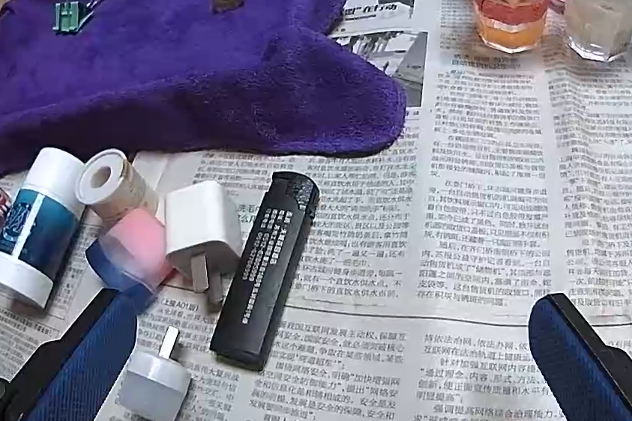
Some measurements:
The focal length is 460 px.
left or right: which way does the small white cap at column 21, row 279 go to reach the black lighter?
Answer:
right
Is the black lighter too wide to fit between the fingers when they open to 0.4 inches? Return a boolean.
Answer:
True
